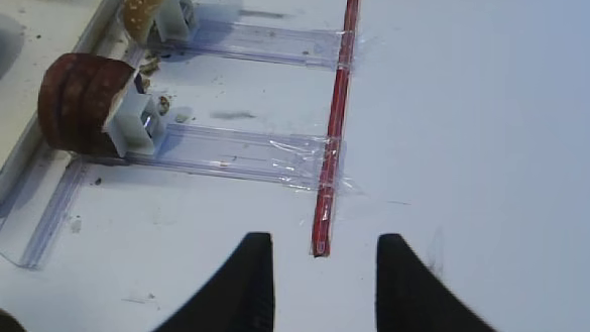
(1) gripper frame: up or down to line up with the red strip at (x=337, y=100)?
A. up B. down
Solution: B. down
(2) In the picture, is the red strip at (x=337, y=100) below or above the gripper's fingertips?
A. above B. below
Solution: A. above
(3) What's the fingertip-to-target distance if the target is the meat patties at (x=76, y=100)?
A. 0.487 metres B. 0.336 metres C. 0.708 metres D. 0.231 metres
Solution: D. 0.231 metres
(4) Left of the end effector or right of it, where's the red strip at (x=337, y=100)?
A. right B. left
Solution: A. right
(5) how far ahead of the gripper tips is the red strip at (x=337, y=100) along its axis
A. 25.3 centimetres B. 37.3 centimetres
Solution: A. 25.3 centimetres
